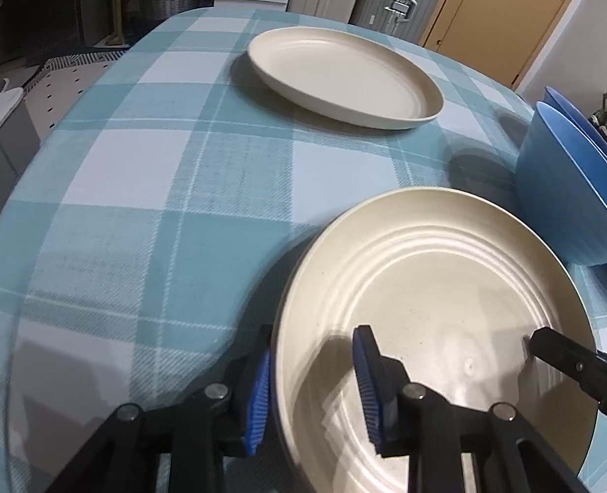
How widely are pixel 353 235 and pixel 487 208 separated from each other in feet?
0.30

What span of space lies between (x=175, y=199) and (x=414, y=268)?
14.0 centimetres

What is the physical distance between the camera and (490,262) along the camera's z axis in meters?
0.17

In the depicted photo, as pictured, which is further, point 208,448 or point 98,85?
point 98,85

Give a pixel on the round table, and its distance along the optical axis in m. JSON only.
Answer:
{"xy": [132, 204], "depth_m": 0.155}

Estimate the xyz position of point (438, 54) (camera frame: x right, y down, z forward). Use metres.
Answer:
(0.245, -0.361, 0.438)

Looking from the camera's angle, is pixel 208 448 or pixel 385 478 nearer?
pixel 208 448

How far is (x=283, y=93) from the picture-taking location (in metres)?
0.21

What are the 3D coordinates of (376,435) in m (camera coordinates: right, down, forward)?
(0.020, 0.052, 0.069)

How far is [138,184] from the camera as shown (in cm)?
16.2

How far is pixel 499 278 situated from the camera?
0.539 ft

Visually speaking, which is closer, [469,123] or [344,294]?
[344,294]

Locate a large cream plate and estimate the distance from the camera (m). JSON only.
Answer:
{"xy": [437, 322], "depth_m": 0.145}

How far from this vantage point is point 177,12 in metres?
1.06

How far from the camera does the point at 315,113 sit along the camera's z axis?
23.3 centimetres

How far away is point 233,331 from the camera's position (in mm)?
132

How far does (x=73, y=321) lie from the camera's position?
0.375 ft

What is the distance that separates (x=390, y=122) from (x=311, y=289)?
0.16 m

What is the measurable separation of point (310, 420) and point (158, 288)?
3.62 inches
